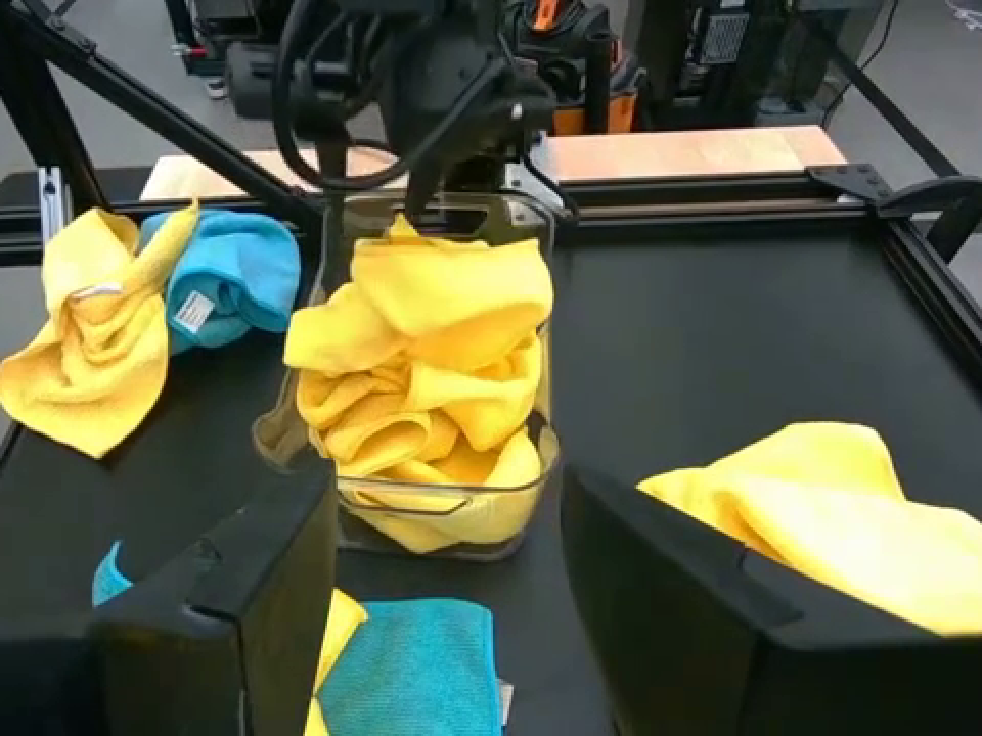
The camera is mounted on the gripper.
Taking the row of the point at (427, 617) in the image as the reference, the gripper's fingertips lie above it.
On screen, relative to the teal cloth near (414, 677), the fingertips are higher.
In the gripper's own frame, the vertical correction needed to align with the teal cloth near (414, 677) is 24 cm down.
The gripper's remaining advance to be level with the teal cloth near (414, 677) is 19 cm.
